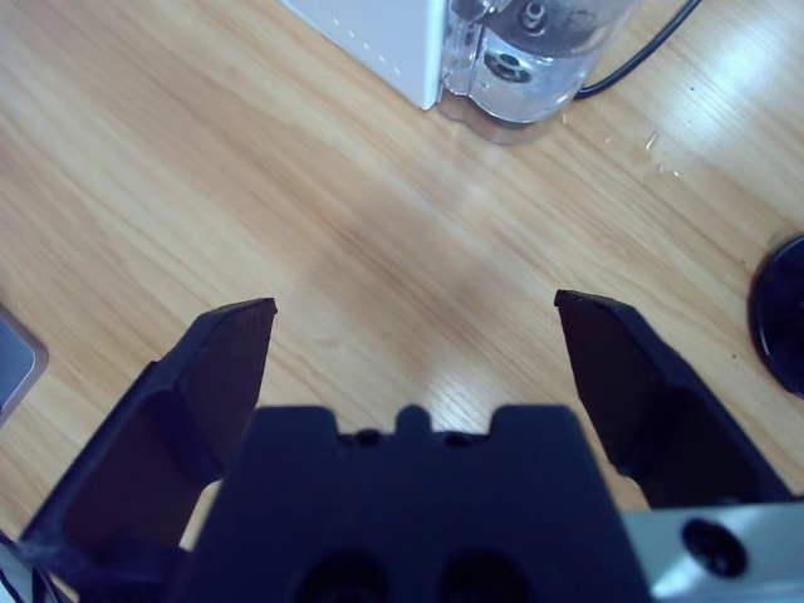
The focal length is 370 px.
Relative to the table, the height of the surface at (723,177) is 0 inches.
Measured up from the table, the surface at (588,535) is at 7 inches.
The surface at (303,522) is 7 inches above the table.
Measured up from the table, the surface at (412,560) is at 7 inches.
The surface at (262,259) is 0 inches above the table.
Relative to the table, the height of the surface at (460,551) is 7 inches.
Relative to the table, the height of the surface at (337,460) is 7 inches.
